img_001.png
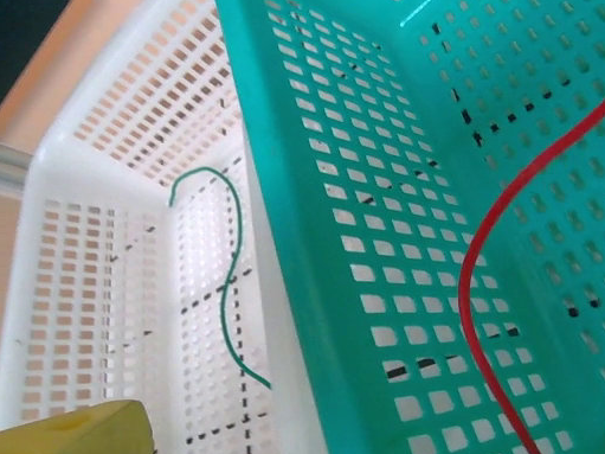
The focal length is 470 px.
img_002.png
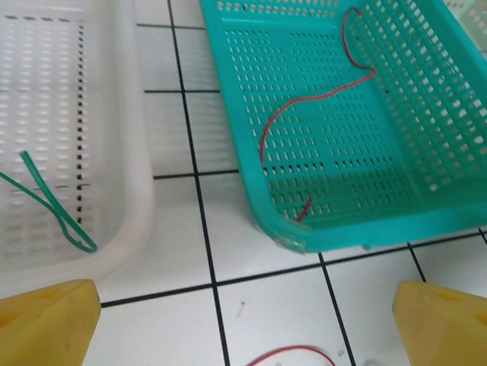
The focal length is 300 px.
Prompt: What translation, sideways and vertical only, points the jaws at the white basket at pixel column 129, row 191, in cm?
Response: That's 5.9 cm left and 0.2 cm up.

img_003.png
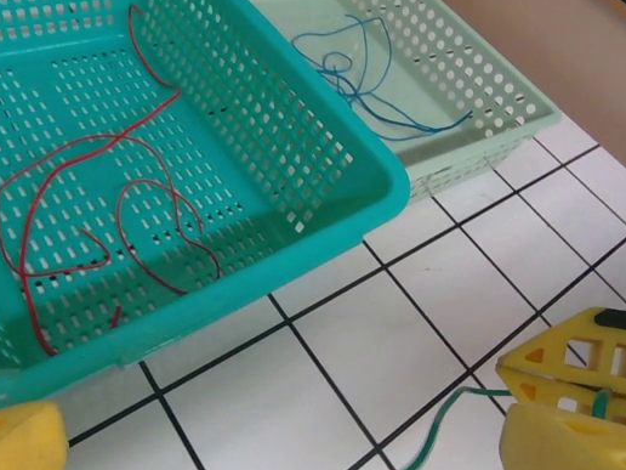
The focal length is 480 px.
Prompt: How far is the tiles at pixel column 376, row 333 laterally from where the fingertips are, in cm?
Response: Something like 7.0 cm right.

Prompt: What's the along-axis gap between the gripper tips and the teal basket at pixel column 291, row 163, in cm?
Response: It's 27.0 cm.

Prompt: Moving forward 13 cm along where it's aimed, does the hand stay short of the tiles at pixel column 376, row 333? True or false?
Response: True.

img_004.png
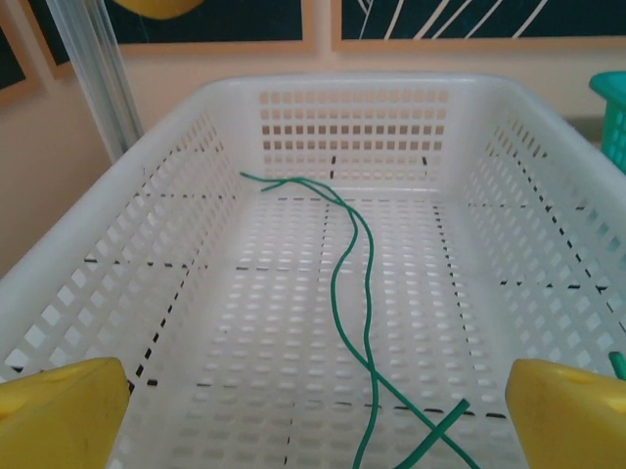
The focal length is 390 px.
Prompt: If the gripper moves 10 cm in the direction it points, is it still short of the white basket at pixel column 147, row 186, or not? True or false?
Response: True.

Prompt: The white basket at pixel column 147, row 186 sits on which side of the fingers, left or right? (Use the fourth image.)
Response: For the white basket at pixel column 147, row 186, it's left.

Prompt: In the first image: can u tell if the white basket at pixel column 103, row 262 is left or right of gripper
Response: It's left for the white basket at pixel column 103, row 262.

